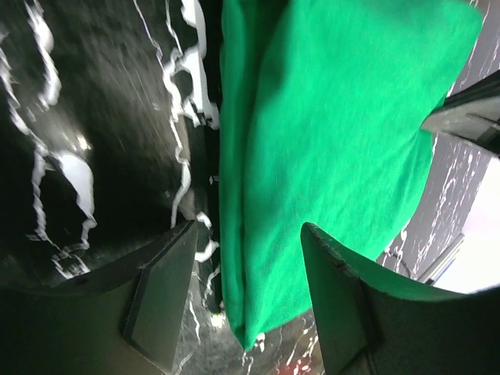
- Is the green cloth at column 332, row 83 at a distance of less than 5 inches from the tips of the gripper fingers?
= Yes.
